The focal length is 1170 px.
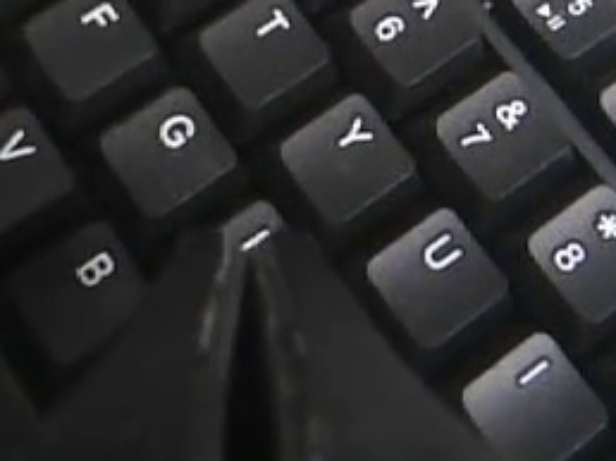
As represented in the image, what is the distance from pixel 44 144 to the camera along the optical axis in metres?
0.153

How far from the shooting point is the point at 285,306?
0.099 m

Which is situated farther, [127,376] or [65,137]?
[65,137]

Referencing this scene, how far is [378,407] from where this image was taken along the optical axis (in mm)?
84

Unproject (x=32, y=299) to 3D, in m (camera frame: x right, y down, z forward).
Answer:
(-0.035, 0.009, 0.149)

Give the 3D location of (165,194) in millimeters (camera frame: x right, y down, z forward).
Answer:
(-18, -5, 153)

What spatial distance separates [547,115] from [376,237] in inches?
1.14

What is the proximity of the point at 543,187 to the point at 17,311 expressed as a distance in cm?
7.0

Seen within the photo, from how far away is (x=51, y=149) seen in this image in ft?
0.502

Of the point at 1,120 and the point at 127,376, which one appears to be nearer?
the point at 127,376

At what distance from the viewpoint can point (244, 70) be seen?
158 mm

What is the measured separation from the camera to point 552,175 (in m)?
0.161

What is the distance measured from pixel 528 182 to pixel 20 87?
6.9 cm

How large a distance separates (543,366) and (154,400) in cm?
8.2

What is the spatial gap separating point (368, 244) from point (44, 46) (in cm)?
5.1

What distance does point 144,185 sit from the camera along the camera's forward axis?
0.153 m

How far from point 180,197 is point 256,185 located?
0.011m

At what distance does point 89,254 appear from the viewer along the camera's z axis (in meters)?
0.151

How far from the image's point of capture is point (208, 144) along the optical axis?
155 mm

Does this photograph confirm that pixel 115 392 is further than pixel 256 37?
No

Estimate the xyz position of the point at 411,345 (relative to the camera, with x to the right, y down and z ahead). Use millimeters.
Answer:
(13, 14, 154)
